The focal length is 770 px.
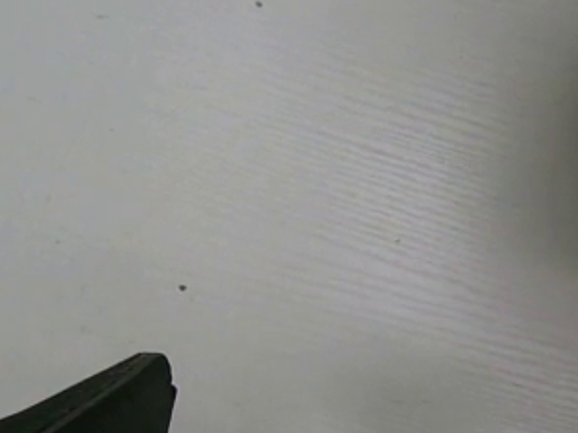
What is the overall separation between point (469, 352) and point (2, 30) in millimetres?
212

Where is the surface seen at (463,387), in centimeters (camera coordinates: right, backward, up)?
(6.1, -26.1, -6.0)

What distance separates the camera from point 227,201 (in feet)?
0.94

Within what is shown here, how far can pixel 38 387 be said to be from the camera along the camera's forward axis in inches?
11.05

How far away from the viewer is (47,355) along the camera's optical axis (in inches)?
11.13

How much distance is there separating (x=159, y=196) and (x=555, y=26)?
0.530 feet

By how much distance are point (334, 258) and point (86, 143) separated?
0.332 feet

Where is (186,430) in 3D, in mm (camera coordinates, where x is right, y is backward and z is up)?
(-35, -270, -75)

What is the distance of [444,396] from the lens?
0.857 ft

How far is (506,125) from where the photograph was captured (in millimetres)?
281

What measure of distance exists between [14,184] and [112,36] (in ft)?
0.22

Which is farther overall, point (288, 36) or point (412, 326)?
point (288, 36)

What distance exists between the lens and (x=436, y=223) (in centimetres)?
27.6

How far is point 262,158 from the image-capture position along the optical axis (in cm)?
28.9

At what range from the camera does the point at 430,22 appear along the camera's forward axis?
0.29 metres

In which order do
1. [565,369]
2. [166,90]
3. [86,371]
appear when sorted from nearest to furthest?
[565,369]
[86,371]
[166,90]

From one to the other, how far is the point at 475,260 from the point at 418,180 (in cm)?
3.6

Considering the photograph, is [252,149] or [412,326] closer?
[412,326]

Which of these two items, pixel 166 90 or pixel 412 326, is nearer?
pixel 412 326

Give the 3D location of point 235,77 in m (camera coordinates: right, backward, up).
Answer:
(-0.019, -0.298, 0.051)

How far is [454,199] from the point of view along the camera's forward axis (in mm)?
277

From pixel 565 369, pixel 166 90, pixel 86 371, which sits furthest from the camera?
pixel 166 90

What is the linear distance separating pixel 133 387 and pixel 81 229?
6.53 inches
